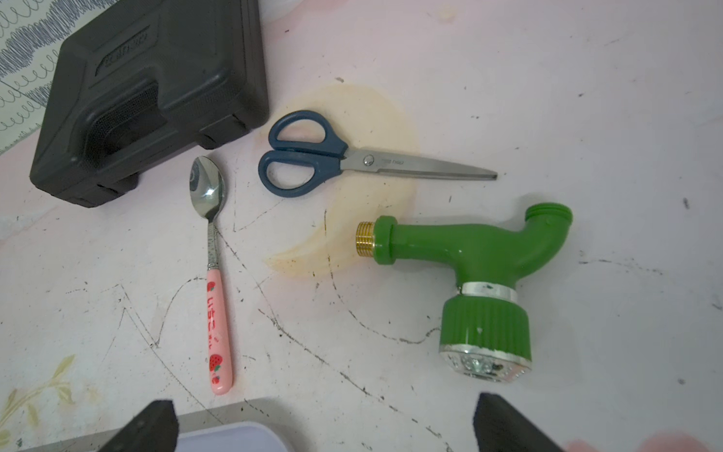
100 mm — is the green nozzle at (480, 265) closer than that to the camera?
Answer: Nope
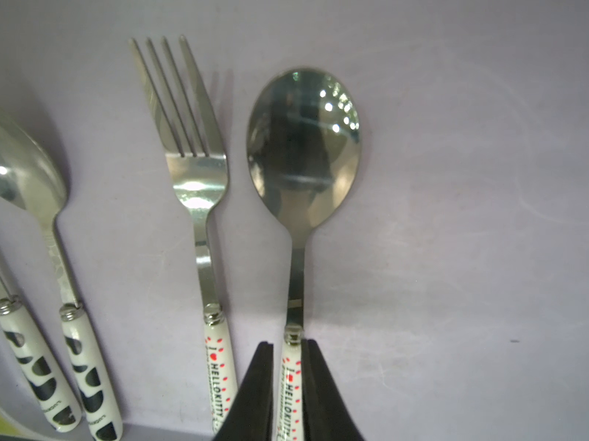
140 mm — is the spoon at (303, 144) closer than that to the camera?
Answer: Yep
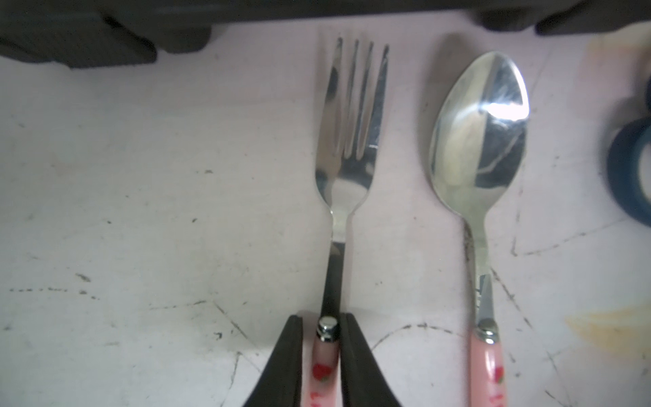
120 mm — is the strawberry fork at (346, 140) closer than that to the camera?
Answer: Yep
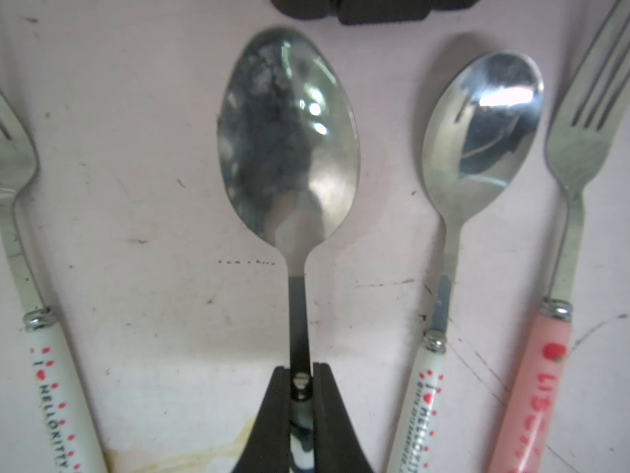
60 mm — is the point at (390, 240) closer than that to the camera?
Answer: Nope
